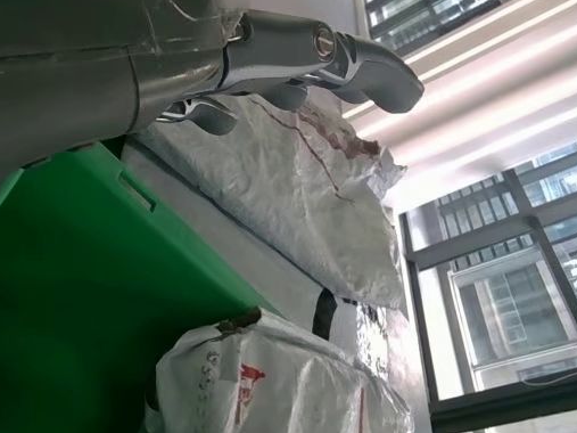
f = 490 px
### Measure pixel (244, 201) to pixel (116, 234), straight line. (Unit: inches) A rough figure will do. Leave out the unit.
7

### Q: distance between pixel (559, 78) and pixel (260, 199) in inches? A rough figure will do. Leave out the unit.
152

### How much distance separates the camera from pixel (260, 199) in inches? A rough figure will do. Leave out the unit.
15

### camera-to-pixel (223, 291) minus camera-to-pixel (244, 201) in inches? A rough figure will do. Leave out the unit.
-6

